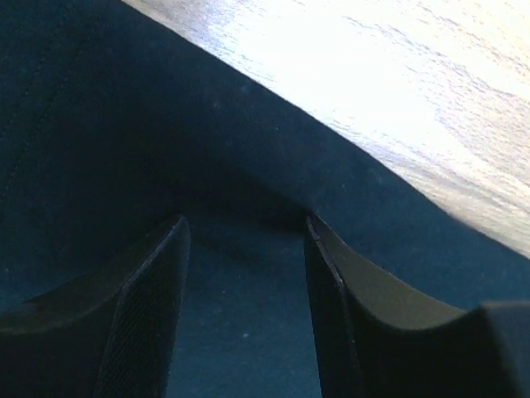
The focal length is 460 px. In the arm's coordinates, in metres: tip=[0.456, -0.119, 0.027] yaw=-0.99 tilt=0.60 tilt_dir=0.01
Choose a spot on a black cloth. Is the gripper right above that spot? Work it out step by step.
Black cloth: pixel (85, 127)
Where the gripper would land: (235, 215)
Error right in the image ~ -0.044 m
Error up in the image ~ 0.036 m
Image right, in the arm's axes = (cos(yaw), sin(yaw)) = (cos(-0.99), sin(-0.99)) = (0.549, -0.836)
Image up, in the arm's axes = (-sin(yaw), cos(yaw)) = (0.836, 0.549)
Move = error right * image right + error up * image up = -0.044 * (0.549, -0.836) + 0.036 * (0.836, 0.549) = (0.006, 0.057) m
New position = tip + move = (0.456, -0.119) + (0.006, 0.057) = (0.462, -0.062) m
Distance to move = sqrt(0.006**2 + 0.057**2) = 0.057 m
Lined up (within 0.02 m)? 0.057 >= 0.02, so no
